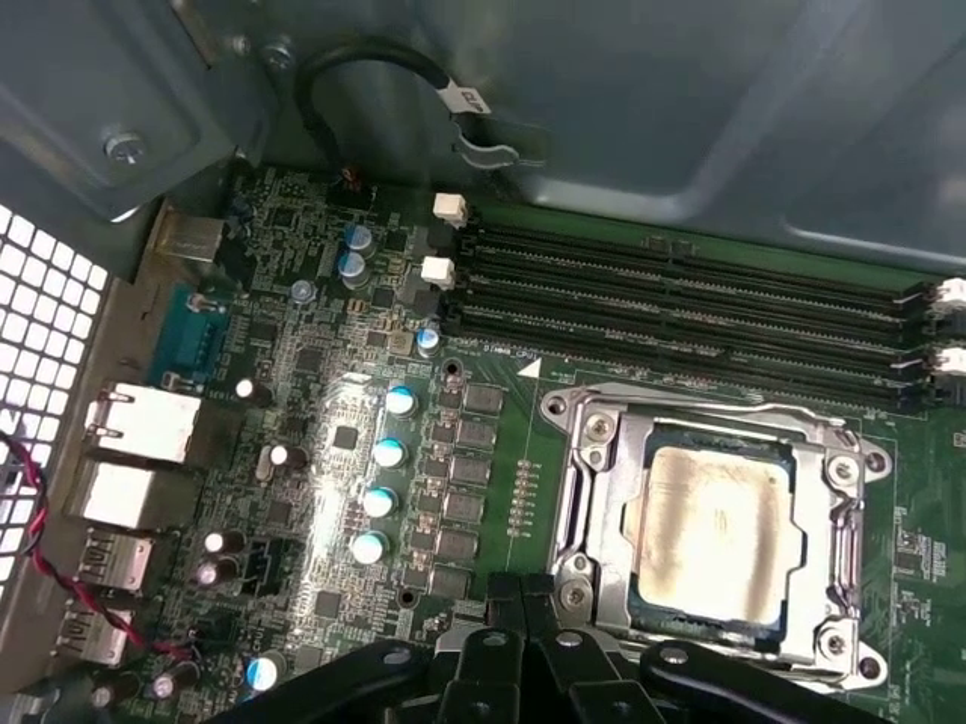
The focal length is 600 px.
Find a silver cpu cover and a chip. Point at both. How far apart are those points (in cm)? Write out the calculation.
Silver cpu cover: at (710, 516), depth ≈ 16.2 cm
Chip: at (485, 398), depth ≈ 17.0 cm
Offset across the image ≈ 6.9 cm
Depth offset = 17.0 - 16.2 = 0.8 cm
Straight-line distance = √(offset across the image² + depth offset²) = √(6.9² + 0.8²) = 6.9 cm
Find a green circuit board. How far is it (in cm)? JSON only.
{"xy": [329, 355], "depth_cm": 18.0}
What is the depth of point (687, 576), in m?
0.159
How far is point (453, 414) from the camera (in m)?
0.175
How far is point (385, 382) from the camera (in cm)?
17.8
